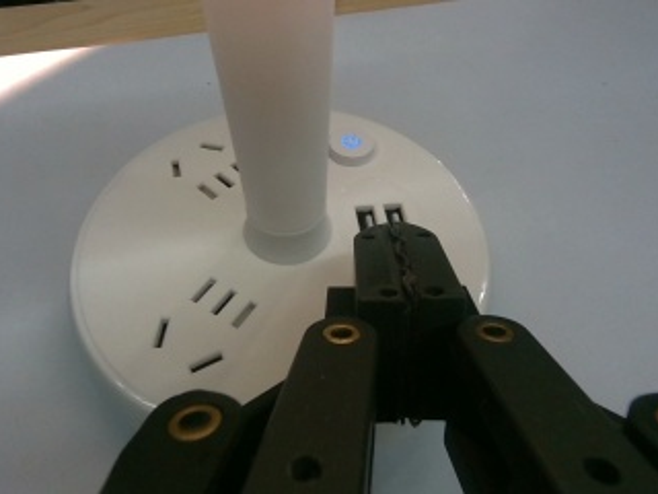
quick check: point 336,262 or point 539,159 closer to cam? point 336,262
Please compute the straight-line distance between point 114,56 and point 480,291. 21.4 centimetres
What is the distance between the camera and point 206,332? 10.7 centimetres
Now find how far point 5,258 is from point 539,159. 21.0 centimetres
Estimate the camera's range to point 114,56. 22.7 centimetres
